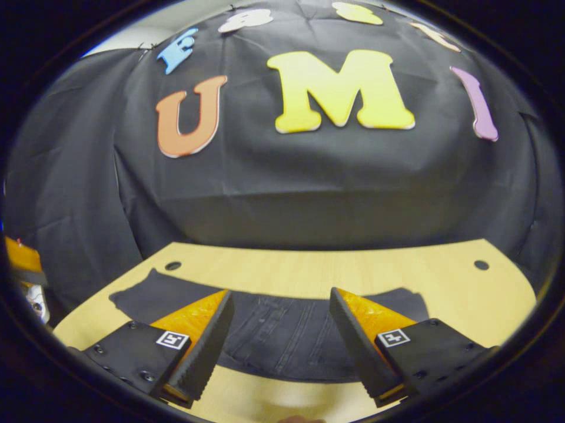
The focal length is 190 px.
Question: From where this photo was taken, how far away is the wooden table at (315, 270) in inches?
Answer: 18.2 inches.

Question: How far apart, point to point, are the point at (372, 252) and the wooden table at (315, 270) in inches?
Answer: 7.5 inches.

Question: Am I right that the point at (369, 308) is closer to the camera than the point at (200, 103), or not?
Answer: Yep.

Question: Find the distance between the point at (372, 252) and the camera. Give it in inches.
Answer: 19.7 inches.

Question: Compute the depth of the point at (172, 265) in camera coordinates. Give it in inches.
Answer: 20.0 inches.

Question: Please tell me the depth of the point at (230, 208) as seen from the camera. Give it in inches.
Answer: 22.3 inches.

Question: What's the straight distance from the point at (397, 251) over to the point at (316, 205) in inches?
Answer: 11.7 inches.

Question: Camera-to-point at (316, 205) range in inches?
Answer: 19.9 inches.

